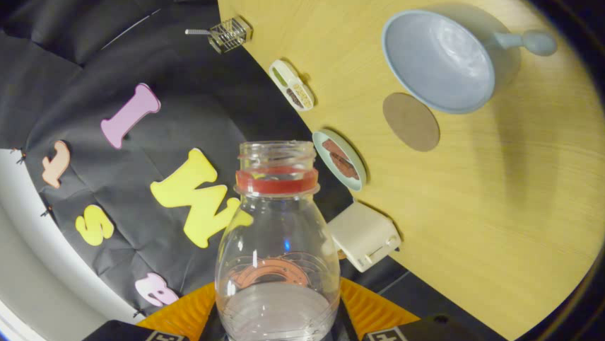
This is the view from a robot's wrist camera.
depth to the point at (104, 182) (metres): 0.612
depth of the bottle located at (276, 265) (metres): 0.083
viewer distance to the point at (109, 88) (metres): 0.566
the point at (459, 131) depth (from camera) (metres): 0.221
